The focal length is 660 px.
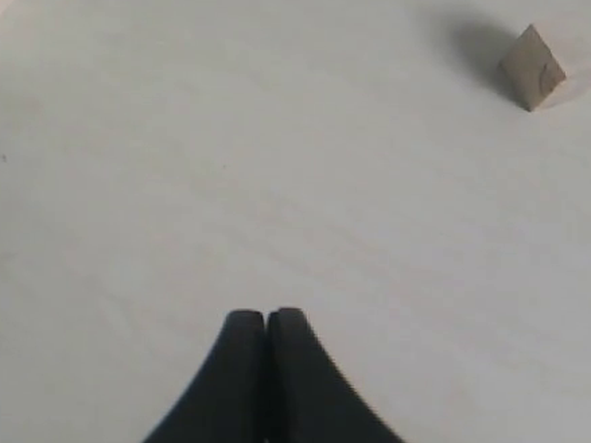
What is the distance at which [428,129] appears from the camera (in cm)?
40.3

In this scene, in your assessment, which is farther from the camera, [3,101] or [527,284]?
[527,284]

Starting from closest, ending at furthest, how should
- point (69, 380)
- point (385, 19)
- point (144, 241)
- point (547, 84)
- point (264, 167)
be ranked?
point (69, 380)
point (144, 241)
point (264, 167)
point (547, 84)
point (385, 19)

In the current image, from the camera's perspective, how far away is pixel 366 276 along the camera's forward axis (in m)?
0.357

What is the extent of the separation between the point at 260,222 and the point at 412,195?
3.58 inches

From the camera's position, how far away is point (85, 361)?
308 mm

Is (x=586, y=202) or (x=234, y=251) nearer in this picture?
(x=234, y=251)

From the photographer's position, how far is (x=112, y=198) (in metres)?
0.340

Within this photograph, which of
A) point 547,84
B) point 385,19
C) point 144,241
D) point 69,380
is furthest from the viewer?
point 385,19

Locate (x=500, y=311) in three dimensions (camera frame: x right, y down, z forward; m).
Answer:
(0.109, 0.048, 0.367)

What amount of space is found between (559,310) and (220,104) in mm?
218

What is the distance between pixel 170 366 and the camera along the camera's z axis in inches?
12.44

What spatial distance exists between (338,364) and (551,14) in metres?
0.294

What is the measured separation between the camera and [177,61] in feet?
1.249

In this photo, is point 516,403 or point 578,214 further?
point 578,214

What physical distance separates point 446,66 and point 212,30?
15.1 cm

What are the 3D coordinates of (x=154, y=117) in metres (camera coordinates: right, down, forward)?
(-0.079, -0.058, 0.363)

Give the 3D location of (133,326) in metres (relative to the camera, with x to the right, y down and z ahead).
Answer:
(-0.077, 0.050, 0.318)

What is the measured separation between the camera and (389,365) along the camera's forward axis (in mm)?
342

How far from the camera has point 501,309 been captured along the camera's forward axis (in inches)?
14.50

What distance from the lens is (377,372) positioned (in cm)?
33.9

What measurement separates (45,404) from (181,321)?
70 mm

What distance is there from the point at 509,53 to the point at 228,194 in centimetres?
20.5
